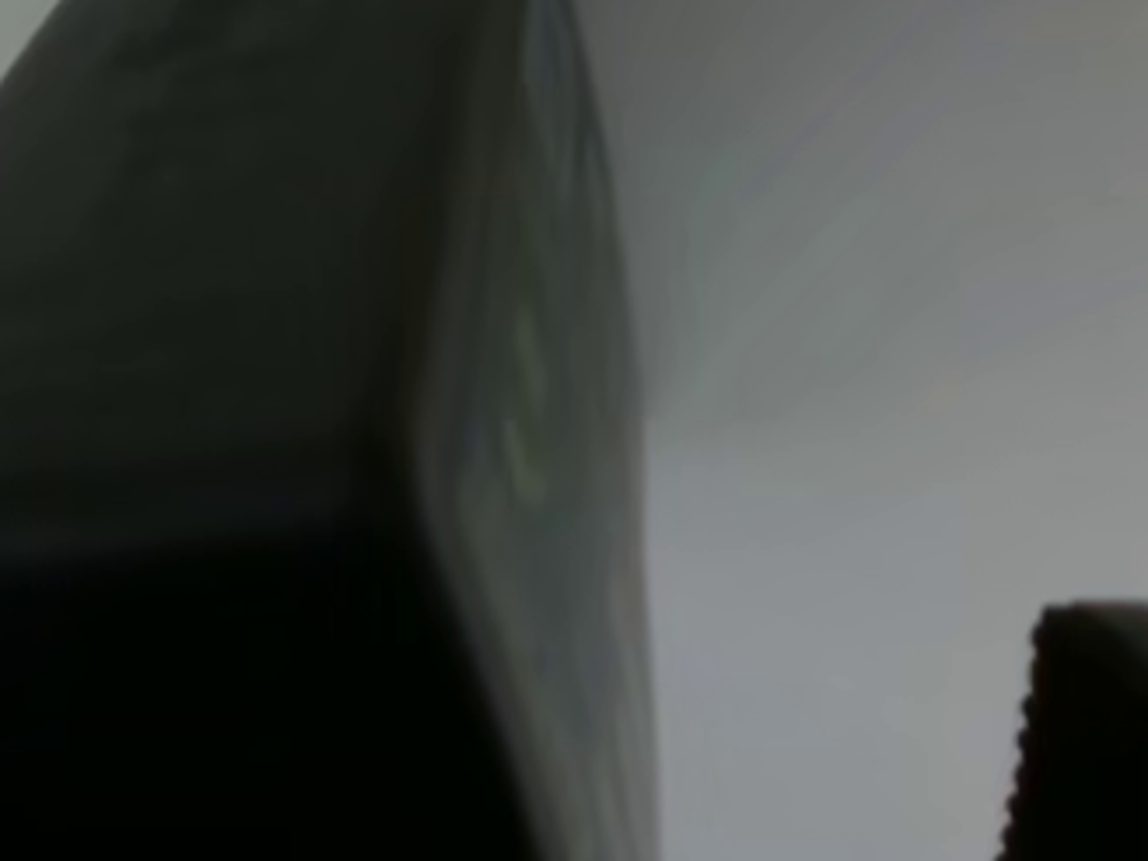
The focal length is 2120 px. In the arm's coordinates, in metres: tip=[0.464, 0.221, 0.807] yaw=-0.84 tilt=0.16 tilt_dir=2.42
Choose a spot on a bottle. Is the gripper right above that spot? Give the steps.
Bottle: at (225, 421)
Where the gripper would land: (465, 153)
Error right in the image ~ -0.003 m
Error up in the image ~ 0.033 m (measured in the arm's xy plane; from this camera angle, the point appears below the landing spot)
Image right, in the arm's axes = (cos(yaw), sin(yaw)) = (cos(-0.84), sin(-0.84)) = (0.667, -0.745)
Image up, in the arm's axes = (-sin(yaw), cos(yaw)) = (0.745, 0.667)
Move = error right * image right + error up * image up = -0.003 * (0.667, -0.745) + 0.033 * (0.745, 0.667) = (0.023, 0.024) m
New position = tip + move = (0.464, 0.221) + (0.023, 0.024) = (0.487, 0.245) m
Distance to move = sqrt(0.023**2 + 0.024**2) = 0.033 m
Lined up (within 0.02 m)? 0.033 >= 0.02, so no
